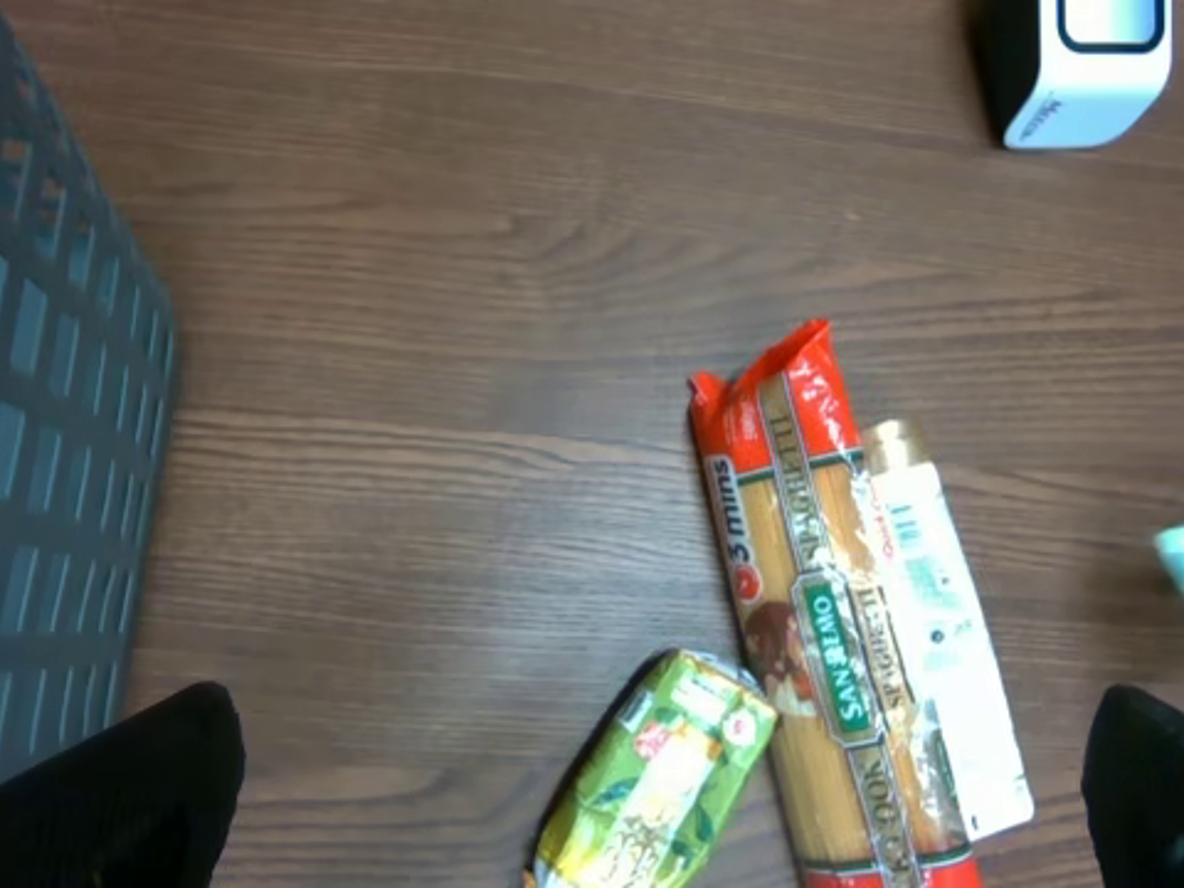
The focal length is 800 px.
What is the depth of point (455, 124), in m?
0.450
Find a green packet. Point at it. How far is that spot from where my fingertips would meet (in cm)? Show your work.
Where the fingertips would meet: at (640, 729), depth: about 9.5 cm
Green packet: at (642, 810), depth: about 35.3 cm
Forward = object depth - fingertip depth = 35.3 - 9.5 = 25.8 cm
Right of the fingertips: about -0.2 cm
Down from the fingertips: about 12.7 cm
Total distance = sqrt(forward^2 + right^2 + down^2) = sqrt(25.8^2 + (-0.2)^2 + 12.7^2) = 28.8 cm
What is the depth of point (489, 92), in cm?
45.8
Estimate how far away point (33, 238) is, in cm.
23.0
